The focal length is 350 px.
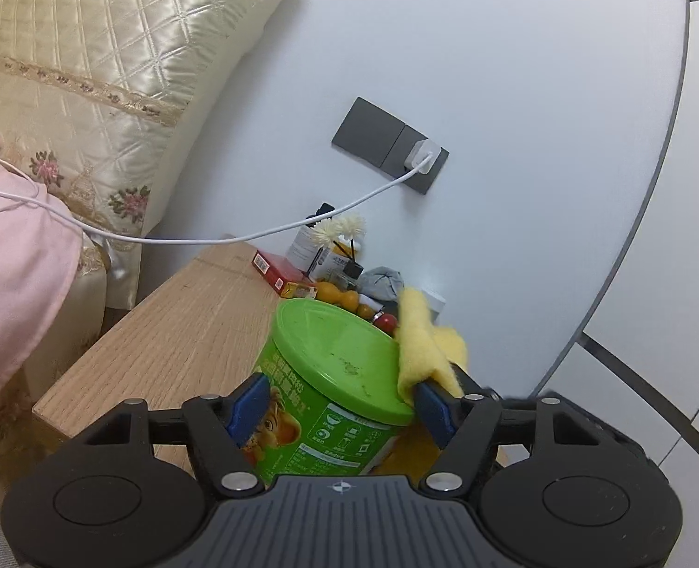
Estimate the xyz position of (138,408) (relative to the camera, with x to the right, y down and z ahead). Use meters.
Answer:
(-0.060, 0.035, 0.080)

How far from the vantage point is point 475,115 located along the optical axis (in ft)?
1.63

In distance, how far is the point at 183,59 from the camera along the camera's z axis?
12.74 inches

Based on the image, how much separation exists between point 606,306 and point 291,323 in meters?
0.71

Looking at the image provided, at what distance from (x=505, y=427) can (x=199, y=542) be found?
8.4cm

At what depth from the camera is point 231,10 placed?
31.9cm

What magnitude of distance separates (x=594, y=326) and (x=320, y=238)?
0.60 metres

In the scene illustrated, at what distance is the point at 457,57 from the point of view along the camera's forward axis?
1.511 feet

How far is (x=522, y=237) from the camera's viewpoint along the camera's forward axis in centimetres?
56.7

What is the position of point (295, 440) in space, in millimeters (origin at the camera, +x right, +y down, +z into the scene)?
(-23, 66, 134)

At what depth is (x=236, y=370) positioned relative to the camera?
236mm

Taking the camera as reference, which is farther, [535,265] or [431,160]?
[535,265]

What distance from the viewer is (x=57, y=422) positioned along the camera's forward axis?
0.11 metres

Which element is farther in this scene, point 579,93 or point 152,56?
point 579,93

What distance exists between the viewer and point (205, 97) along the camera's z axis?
393 millimetres

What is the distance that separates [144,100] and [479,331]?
0.65m

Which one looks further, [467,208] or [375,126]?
[467,208]

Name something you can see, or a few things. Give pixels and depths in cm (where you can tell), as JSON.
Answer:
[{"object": "wooden bedside table", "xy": [181, 339], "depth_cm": 23.0}, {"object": "charger cable", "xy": [253, 237]}, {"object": "green round container", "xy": [325, 404], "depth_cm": 12.9}, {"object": "wall socket", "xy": [391, 144], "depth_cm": 49.8}, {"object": "yellow cloth", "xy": [426, 346]}, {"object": "green lid", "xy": [339, 353]}]
